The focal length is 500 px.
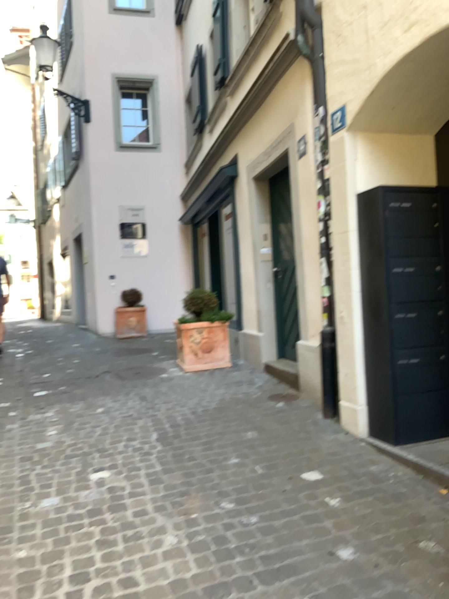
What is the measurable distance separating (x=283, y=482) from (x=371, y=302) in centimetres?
135

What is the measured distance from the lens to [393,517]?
2469 mm

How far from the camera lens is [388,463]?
310cm

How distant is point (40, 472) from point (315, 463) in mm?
1723

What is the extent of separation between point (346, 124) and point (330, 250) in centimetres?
91

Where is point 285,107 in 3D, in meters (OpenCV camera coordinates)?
(0.53, -1.70, 4.48)

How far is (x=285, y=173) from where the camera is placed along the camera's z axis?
4.95m

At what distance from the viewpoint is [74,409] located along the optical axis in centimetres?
438

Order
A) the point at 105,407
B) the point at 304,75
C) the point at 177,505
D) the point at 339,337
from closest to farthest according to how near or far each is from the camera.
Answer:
the point at 177,505
the point at 339,337
the point at 304,75
the point at 105,407

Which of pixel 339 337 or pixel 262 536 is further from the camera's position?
pixel 339 337

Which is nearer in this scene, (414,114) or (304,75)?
(414,114)

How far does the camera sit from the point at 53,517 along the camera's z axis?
2.59 metres

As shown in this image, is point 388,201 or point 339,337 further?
point 339,337

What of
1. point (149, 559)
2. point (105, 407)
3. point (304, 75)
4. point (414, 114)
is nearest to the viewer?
point (149, 559)

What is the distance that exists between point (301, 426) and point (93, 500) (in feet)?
5.46

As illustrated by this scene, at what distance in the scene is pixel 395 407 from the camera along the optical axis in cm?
329

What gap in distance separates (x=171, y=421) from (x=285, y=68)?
3.19 meters

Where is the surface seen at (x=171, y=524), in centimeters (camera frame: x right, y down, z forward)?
(-27, 111, 247)

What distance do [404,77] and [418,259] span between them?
3.71ft

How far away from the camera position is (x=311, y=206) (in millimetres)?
4078

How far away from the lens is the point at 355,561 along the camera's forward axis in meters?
2.13

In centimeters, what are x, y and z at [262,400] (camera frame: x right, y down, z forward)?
(32, 90, 441)

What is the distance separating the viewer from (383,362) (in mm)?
3379
